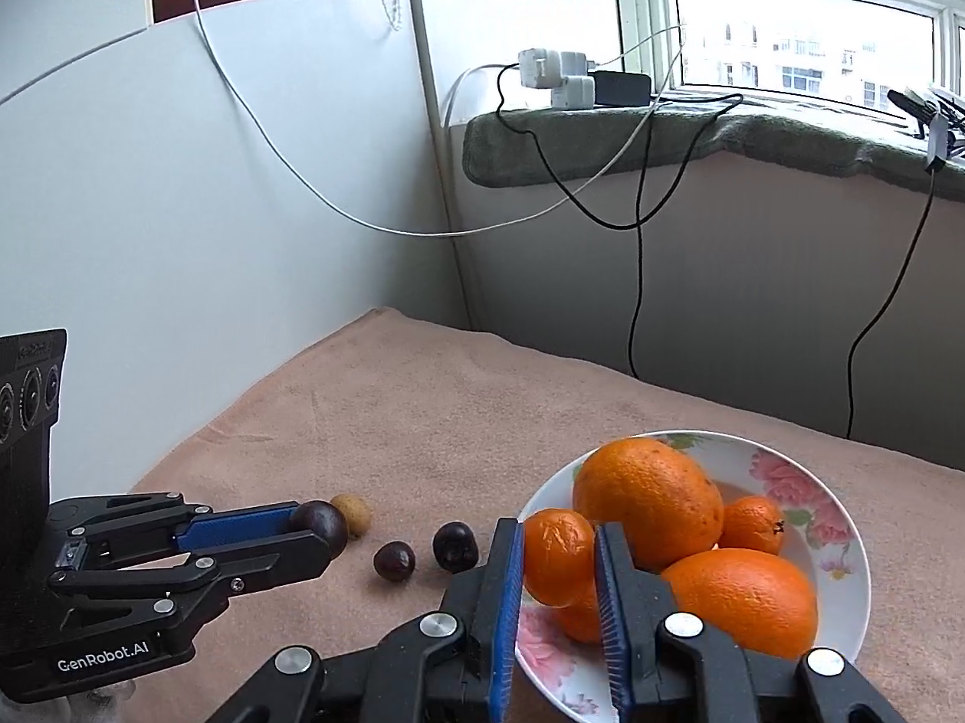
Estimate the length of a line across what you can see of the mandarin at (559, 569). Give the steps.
True size ~ 2.9 cm
Endpoints: (559, 508), (559, 608)
Size in the image = 608 - 508 = 100 px
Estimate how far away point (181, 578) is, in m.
0.11
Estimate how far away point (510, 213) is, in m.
0.51
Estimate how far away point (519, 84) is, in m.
0.50
